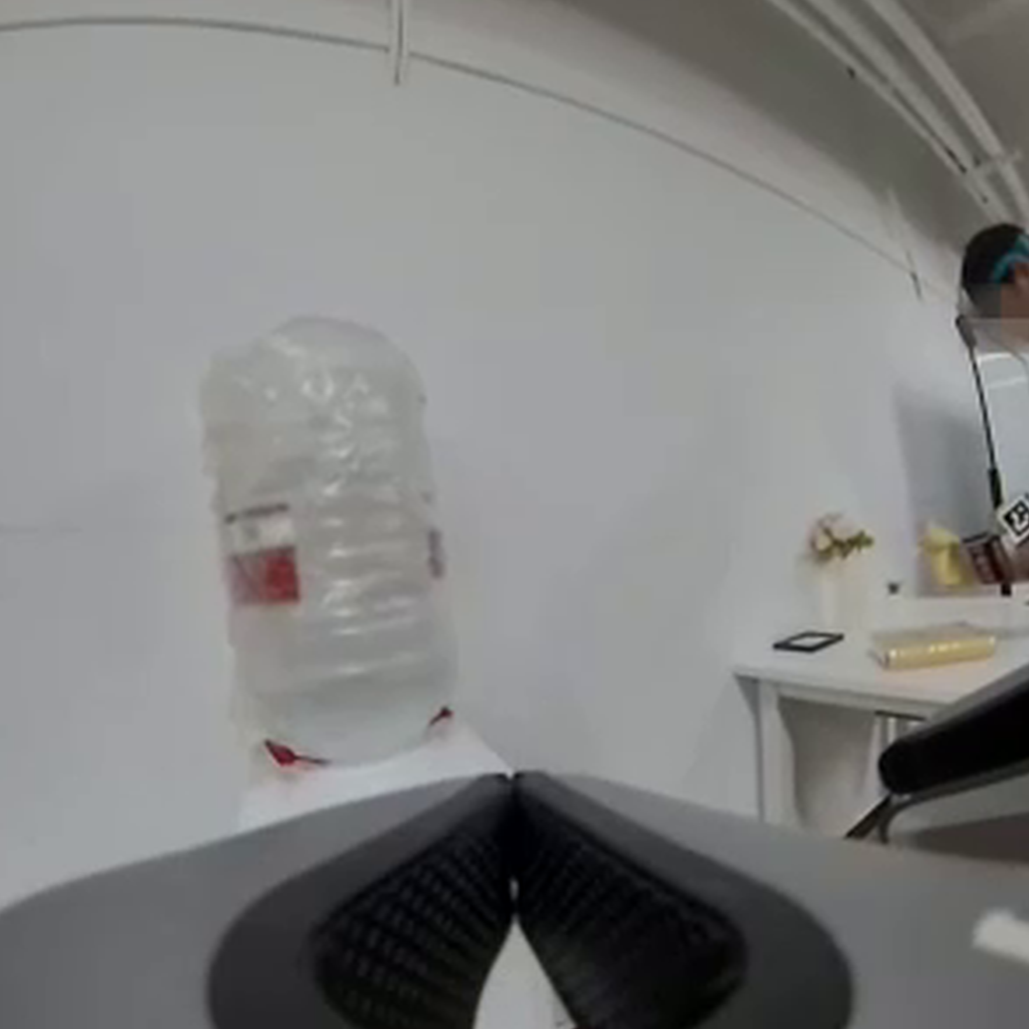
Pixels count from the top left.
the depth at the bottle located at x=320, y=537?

The bottle located at x=320, y=537 sits about 51.4 centimetres away.

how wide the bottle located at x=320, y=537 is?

I'd say 23.7 centimetres.

